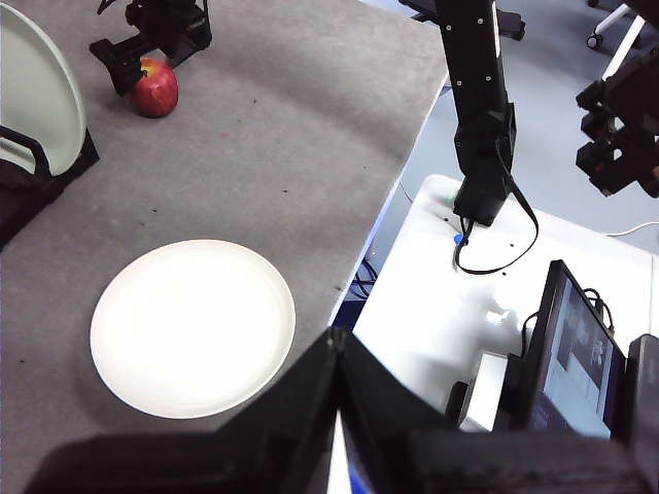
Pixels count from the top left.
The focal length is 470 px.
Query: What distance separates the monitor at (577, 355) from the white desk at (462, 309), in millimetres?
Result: 138 mm
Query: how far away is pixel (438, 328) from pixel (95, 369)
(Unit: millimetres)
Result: 363 mm
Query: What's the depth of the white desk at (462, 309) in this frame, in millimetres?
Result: 556 mm
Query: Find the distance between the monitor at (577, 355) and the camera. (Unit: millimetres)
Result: 446 mm
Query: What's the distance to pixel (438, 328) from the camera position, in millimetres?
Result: 538 mm
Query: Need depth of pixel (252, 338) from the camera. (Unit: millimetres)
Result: 497 mm
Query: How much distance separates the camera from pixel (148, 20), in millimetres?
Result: 589 mm
